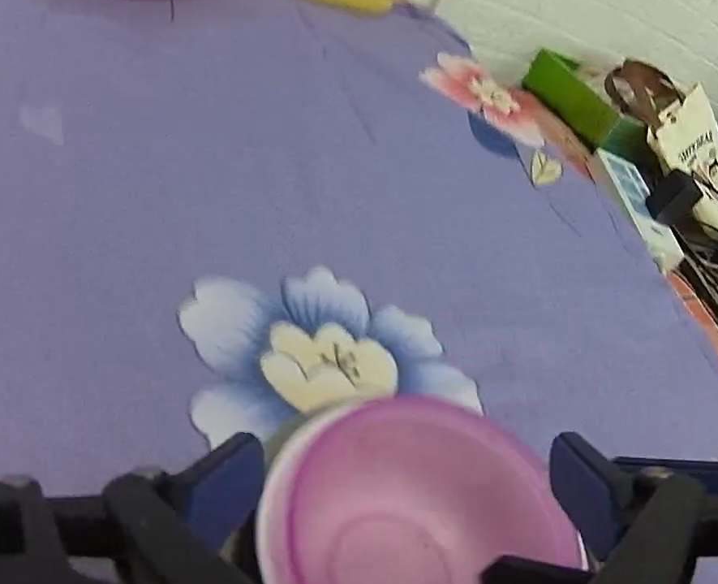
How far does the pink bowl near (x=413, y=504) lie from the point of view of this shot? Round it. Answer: 22 centimeters
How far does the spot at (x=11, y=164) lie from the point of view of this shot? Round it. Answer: 29 centimeters
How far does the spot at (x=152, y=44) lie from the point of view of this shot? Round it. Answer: 43 centimeters
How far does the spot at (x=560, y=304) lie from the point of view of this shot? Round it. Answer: 38 centimeters
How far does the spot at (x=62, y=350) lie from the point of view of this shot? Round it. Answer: 23 centimeters
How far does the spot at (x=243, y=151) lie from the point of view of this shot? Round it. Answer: 37 centimeters
